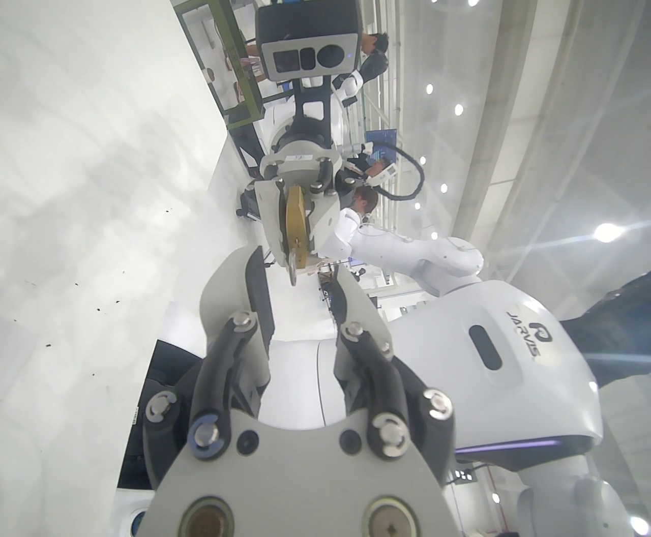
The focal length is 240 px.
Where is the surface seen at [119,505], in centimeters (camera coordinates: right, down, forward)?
(-34.1, 42.5, 39.1)

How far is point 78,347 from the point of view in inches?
7.26

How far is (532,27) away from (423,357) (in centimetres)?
451.7

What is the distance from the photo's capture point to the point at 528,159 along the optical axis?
367.3 centimetres

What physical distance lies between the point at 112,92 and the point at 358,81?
2.421 metres

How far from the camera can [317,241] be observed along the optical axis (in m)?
0.157

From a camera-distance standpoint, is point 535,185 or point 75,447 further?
point 535,185

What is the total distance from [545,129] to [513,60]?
1.078 metres

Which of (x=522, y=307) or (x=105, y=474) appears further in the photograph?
(x=522, y=307)

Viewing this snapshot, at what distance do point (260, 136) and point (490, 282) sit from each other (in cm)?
248.9

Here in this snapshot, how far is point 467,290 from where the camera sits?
1.401 feet

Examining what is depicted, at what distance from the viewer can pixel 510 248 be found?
445.5 centimetres

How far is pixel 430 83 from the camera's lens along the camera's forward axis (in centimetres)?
425.6

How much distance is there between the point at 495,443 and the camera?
0.311 metres

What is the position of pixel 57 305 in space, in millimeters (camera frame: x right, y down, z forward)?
(-193, 26, 175)

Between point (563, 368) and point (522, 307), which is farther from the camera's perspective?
point (522, 307)

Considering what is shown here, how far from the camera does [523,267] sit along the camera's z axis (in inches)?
168.52

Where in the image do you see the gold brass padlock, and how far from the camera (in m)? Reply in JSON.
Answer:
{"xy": [296, 224], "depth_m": 0.144}

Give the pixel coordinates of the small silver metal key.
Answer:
[294,269]
